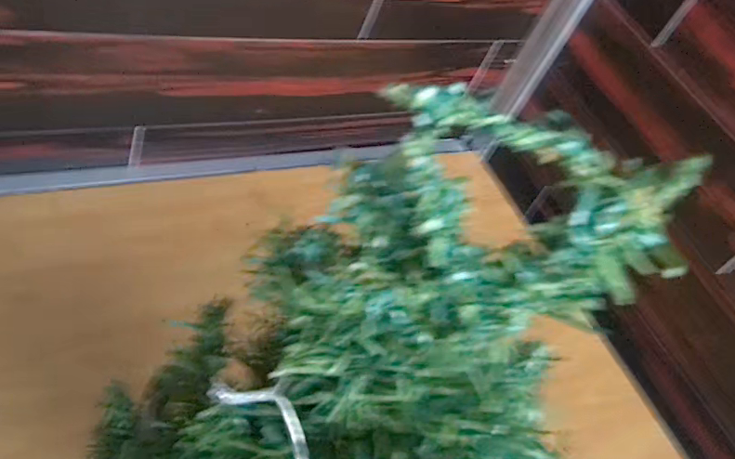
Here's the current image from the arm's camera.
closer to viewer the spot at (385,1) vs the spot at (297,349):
the spot at (297,349)
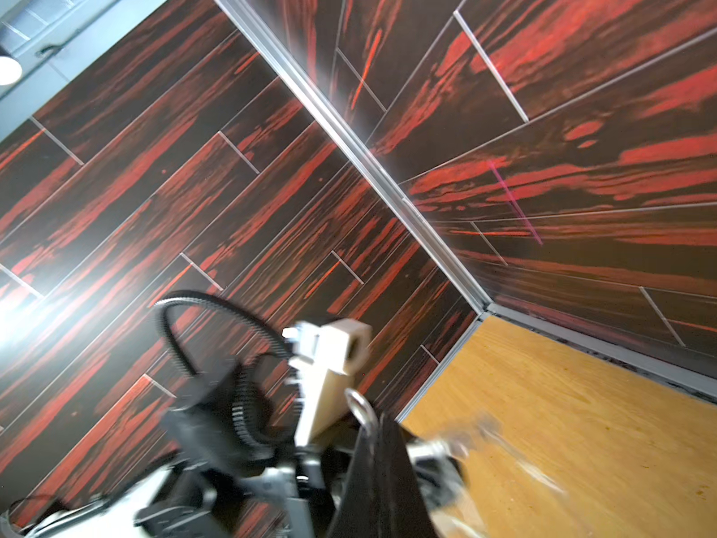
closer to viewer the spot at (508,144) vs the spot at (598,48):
the spot at (598,48)
